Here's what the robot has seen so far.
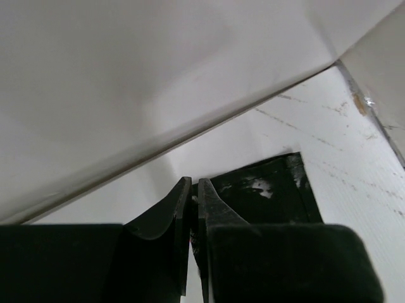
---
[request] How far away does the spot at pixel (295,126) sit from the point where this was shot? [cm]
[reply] 30.7
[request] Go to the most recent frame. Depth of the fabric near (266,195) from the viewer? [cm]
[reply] 30.2
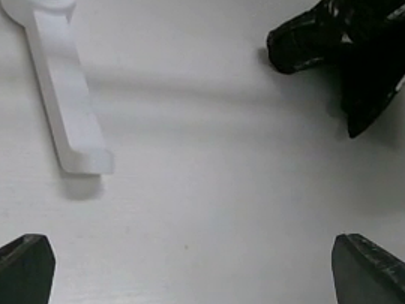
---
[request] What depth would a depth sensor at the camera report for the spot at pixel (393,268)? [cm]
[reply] 11.2
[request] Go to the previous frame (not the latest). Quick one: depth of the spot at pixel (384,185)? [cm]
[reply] 30.2
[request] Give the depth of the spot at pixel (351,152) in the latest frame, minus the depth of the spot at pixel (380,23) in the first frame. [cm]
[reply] 33.7
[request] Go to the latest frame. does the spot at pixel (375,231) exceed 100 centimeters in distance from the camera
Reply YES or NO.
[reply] NO.
